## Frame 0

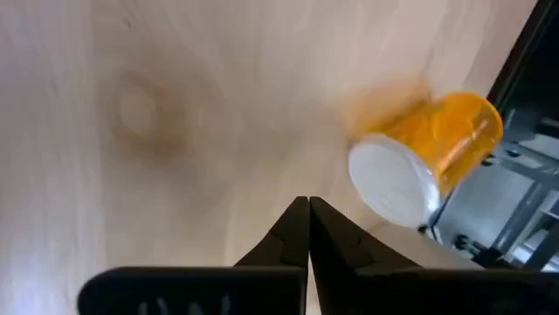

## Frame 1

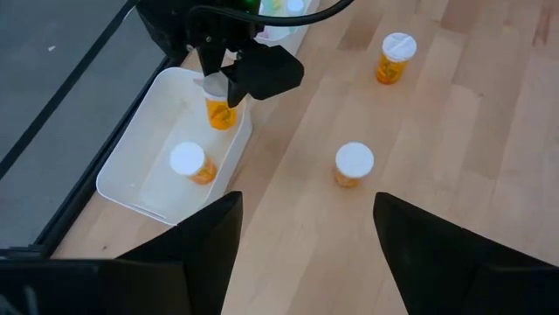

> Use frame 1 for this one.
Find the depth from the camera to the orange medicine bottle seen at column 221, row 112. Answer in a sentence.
From the lens, the orange medicine bottle seen at column 221, row 112 is about 37.7 cm away.
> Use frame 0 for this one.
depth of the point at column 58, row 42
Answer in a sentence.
In camera coordinates, the point at column 58, row 42 has a depth of 6.6 cm.
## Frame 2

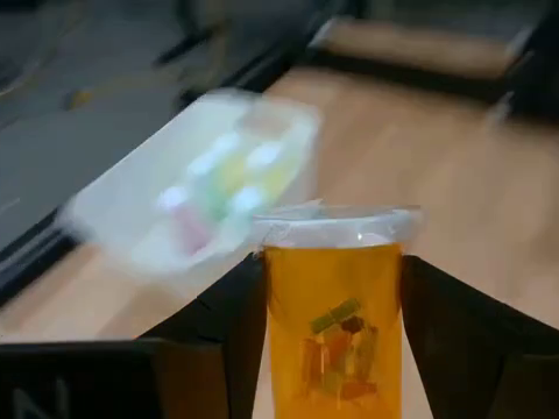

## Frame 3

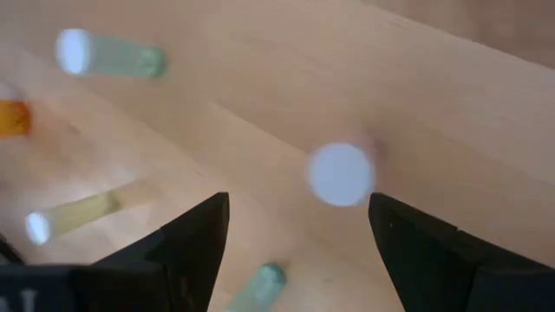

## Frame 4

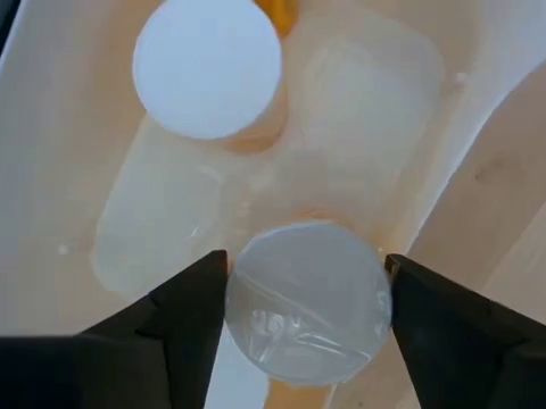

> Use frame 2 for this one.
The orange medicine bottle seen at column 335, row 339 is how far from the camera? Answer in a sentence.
The orange medicine bottle seen at column 335, row 339 lies at roughly 9.4 cm from the camera.
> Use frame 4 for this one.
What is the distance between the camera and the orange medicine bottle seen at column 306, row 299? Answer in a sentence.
From the lens, the orange medicine bottle seen at column 306, row 299 is about 9.6 cm away.
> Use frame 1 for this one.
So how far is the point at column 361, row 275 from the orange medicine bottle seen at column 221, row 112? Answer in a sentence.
The orange medicine bottle seen at column 221, row 112 lies at a distance from the point at column 361, row 275 of about 28.0 cm.
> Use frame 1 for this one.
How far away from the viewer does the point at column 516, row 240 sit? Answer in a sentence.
Judging by eye, the point at column 516, row 240 is 36.1 cm from the camera.
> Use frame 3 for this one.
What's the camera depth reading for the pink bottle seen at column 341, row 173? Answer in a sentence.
The pink bottle seen at column 341, row 173 is at a depth of 11.6 cm.
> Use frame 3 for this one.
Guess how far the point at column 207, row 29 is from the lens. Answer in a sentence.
The depth of the point at column 207, row 29 is 19.5 cm.
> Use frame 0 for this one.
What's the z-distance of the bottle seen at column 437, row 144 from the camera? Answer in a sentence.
Looking through the camera, the bottle seen at column 437, row 144 is about 12.9 cm away.
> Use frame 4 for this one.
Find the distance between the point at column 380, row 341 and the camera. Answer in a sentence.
The z-distance from the camera to the point at column 380, row 341 is 9.5 cm.
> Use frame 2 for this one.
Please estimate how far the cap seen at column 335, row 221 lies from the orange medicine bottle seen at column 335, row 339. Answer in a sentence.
The segment joining the cap seen at column 335, row 221 and the orange medicine bottle seen at column 335, row 339 has a length of 3.0 cm.
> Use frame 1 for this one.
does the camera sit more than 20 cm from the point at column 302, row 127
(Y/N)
Y
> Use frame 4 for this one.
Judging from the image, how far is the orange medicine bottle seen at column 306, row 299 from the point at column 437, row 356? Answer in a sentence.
A straight line from the orange medicine bottle seen at column 306, row 299 to the point at column 437, row 356 would be 3.3 cm long.
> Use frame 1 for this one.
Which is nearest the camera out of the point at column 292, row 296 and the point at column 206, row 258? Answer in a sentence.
Out of the point at column 292, row 296 and the point at column 206, row 258, closest to the camera is the point at column 206, row 258.
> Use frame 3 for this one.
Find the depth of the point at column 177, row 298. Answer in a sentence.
The point at column 177, row 298 has a depth from the camera of 6.5 cm.
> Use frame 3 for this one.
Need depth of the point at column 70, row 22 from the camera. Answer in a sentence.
In camera coordinates, the point at column 70, row 22 has a depth of 25.3 cm.
